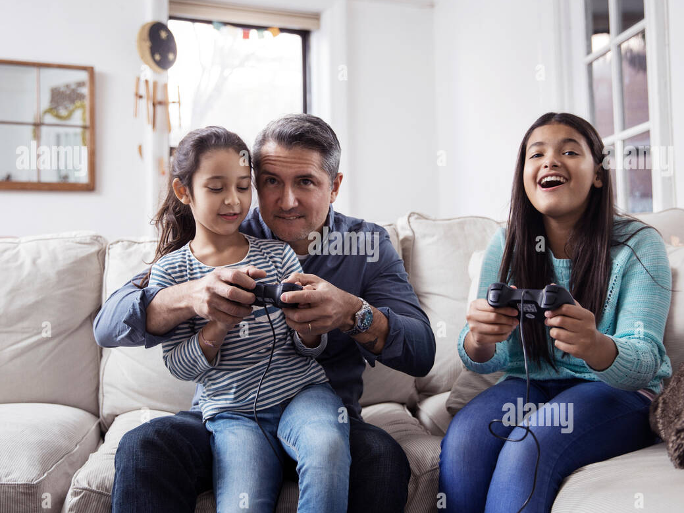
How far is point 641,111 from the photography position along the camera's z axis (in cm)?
234

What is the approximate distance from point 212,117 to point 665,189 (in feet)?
9.03

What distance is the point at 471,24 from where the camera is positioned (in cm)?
364

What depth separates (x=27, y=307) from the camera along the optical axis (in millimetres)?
1596

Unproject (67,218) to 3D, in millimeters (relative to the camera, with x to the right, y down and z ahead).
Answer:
(-1582, -215, 3450)

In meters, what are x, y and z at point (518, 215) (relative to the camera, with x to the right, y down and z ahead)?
(0.41, -0.10, 1.40)

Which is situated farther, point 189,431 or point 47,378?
point 47,378

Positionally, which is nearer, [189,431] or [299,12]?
[189,431]

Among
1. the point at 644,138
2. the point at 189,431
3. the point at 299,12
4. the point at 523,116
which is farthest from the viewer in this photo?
the point at 299,12

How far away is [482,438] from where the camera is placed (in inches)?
44.3

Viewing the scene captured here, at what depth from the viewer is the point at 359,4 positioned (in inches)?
159

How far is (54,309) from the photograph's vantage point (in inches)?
63.4

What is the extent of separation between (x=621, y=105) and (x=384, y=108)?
5.97ft

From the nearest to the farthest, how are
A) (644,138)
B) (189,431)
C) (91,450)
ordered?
(189,431) → (91,450) → (644,138)

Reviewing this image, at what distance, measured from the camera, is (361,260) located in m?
1.44

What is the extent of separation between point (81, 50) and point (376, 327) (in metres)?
3.11

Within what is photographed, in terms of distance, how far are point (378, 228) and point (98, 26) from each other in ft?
9.22

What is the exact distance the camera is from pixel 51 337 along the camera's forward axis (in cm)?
160

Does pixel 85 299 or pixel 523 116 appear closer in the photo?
pixel 85 299

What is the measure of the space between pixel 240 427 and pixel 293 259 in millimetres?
389

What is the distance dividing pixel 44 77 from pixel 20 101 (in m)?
0.19

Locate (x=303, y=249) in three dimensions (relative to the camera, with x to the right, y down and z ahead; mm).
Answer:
(-93, -15, 1460)

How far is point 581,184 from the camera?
132 centimetres
